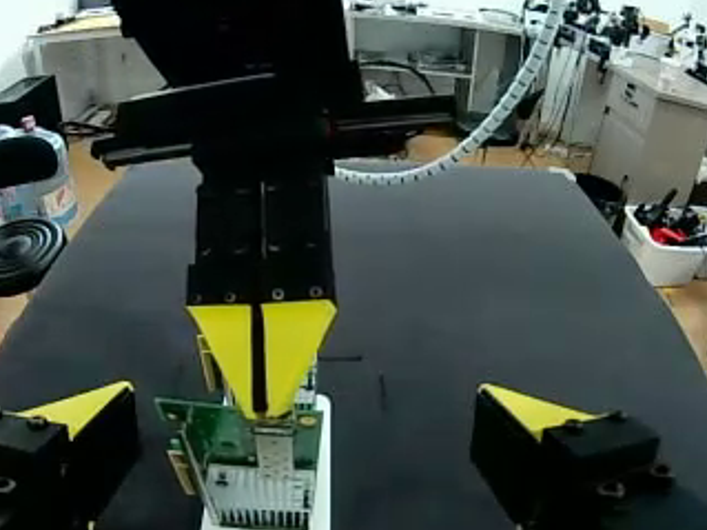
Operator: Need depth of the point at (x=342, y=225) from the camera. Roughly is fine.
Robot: 0.5 meters, roughly.
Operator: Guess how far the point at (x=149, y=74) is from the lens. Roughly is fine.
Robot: Roughly 2.8 meters from the viewpoint.
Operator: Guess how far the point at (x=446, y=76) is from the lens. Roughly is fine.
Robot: 2.6 meters from the camera.
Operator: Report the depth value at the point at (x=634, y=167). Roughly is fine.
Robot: Its depth is about 1.7 meters.
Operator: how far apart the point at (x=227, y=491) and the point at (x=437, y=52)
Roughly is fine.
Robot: Around 2.8 meters.
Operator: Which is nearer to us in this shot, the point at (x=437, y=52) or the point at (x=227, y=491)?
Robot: The point at (x=227, y=491), I think.
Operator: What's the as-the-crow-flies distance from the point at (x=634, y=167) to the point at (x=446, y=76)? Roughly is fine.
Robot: ~1.4 meters
